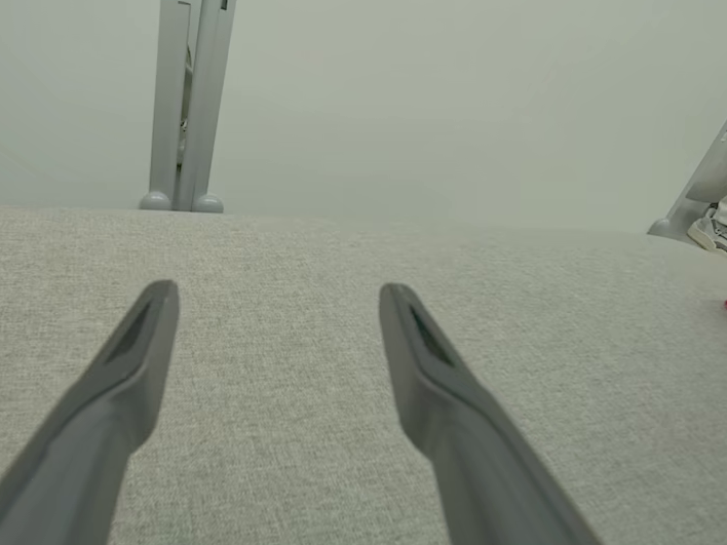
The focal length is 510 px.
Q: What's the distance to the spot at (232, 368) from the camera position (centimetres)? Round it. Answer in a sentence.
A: The spot at (232, 368) sits about 20 centimeters away.
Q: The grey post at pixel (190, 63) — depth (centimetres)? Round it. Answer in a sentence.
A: It's 55 centimeters away.
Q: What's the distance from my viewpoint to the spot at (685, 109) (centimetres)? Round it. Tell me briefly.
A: About 98 centimeters from the camera.
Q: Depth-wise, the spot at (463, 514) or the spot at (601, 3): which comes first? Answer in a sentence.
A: The spot at (463, 514) sits closer.
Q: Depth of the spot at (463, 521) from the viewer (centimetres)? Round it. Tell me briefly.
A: 7 centimeters, roughly.
